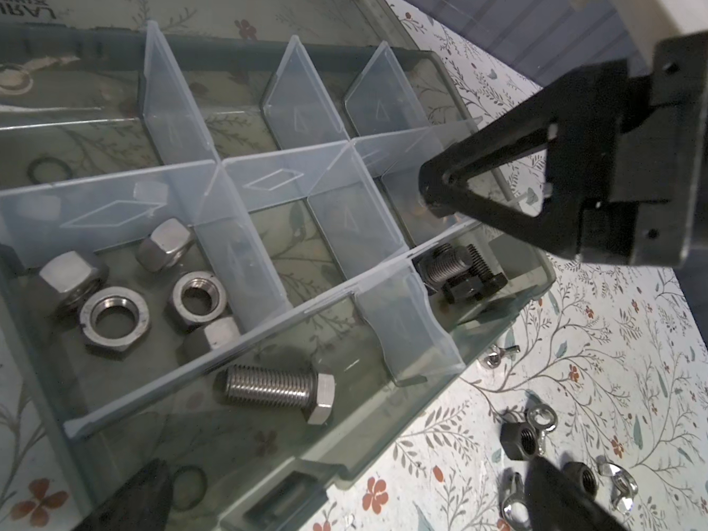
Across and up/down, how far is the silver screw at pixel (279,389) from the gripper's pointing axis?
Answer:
0.031 m to the left and 0.029 m down
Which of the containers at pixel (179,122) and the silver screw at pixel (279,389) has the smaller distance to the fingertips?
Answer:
silver screw
